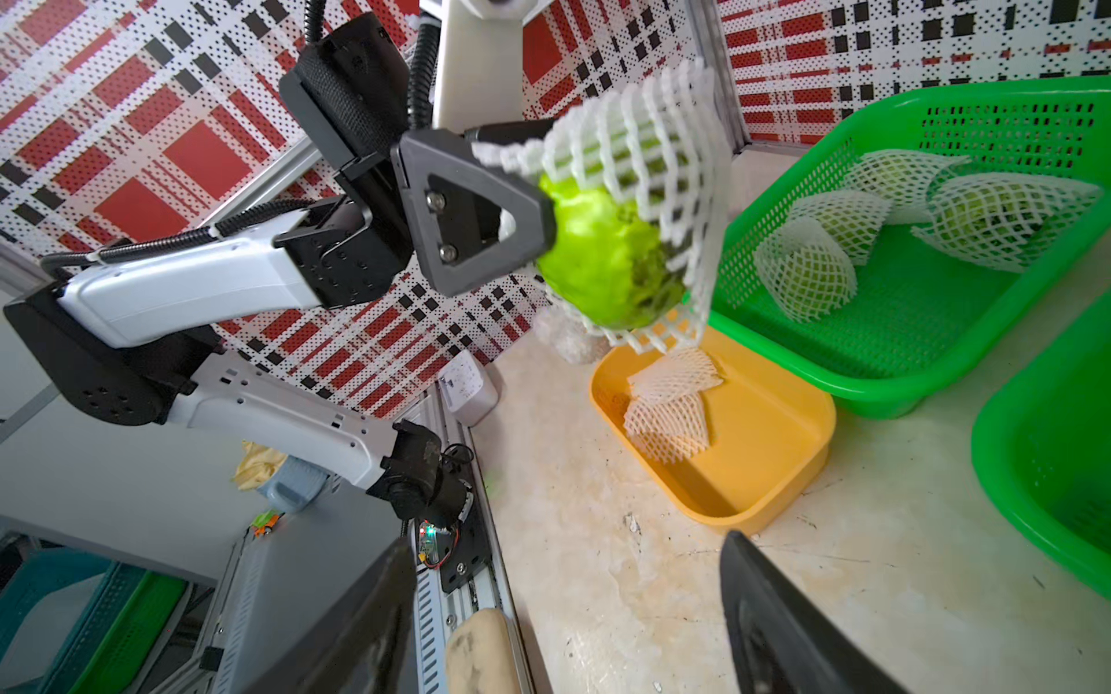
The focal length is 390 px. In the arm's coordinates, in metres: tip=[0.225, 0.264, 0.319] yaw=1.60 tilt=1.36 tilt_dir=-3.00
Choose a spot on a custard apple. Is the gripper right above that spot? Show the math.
Custard apple: at (606, 265)
Spot straight below the gripper: below the picture
Gap right in the picture ≈ 0.030 m
Gap up in the picture ≈ 0.068 m
Picture right, in the arm's axes = (cos(yaw), sin(yaw)) = (cos(1.60), sin(1.60)) = (-0.029, 1.000)
Picture up, in the arm's axes = (-sin(yaw), cos(yaw)) = (-1.000, -0.029)
Move = gap right × picture right + gap up × picture up = 0.030 × (-0.029, 1.000) + 0.068 × (-1.000, -0.029) = (-0.069, 0.028) m
New position = tip + move = (0.225, 0.264) + (-0.069, 0.028) = (0.156, 0.292) m
Distance to move = √((-0.069)² + 0.028²) = 0.074 m
Lined up (within 0.02 m)? 0.074 ≥ 0.02, so no
